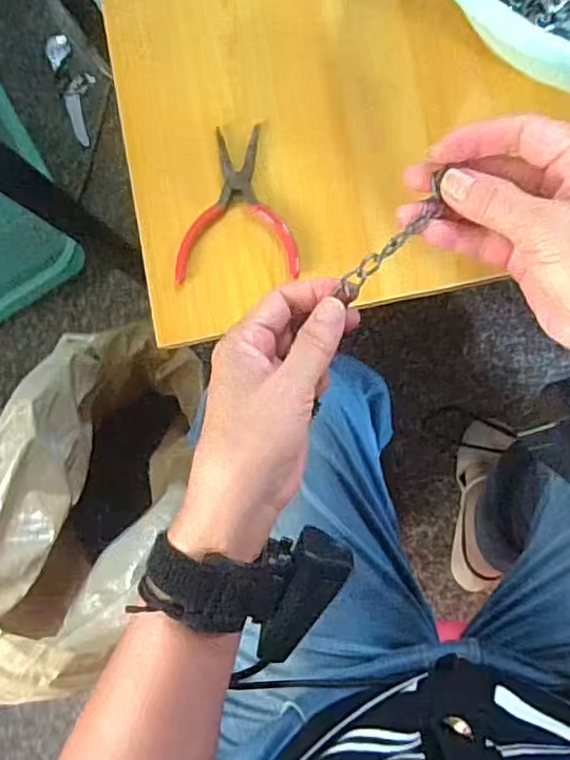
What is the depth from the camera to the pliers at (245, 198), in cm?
42.6
